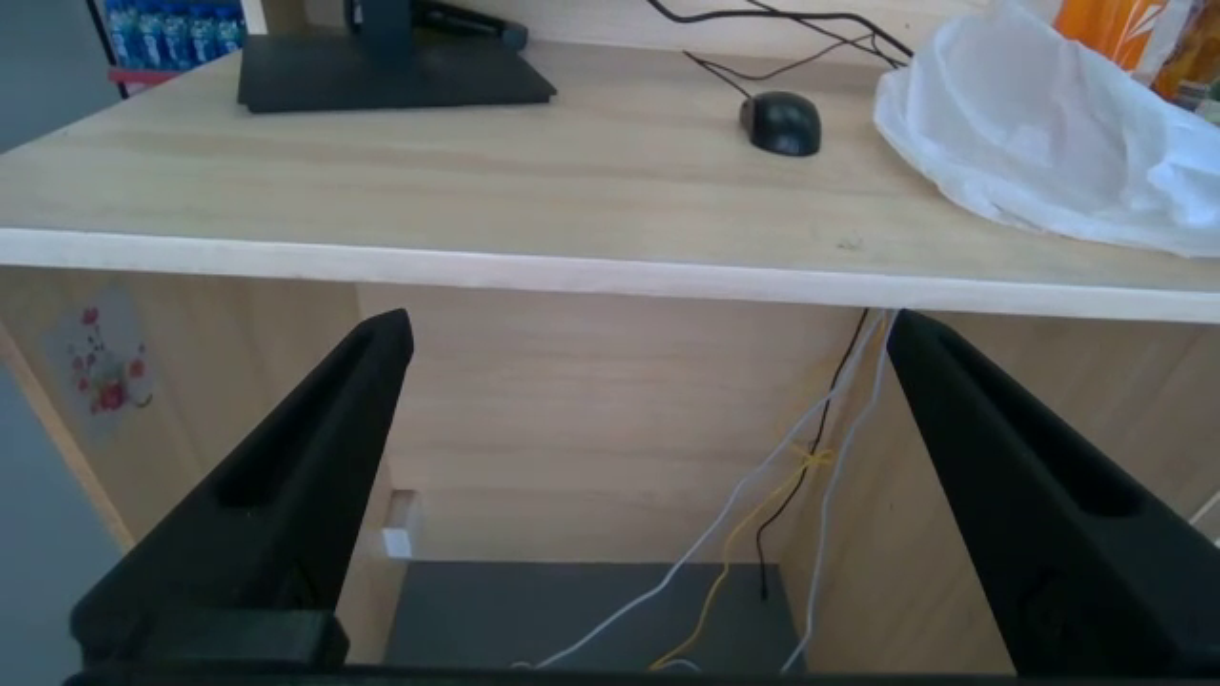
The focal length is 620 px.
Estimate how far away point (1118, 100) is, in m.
0.311
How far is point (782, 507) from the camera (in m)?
1.134
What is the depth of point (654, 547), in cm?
121.8
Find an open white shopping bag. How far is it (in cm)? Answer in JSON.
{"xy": [1032, 124], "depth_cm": 35.4}
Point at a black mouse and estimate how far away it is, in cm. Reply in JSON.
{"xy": [782, 124], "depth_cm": 43.8}
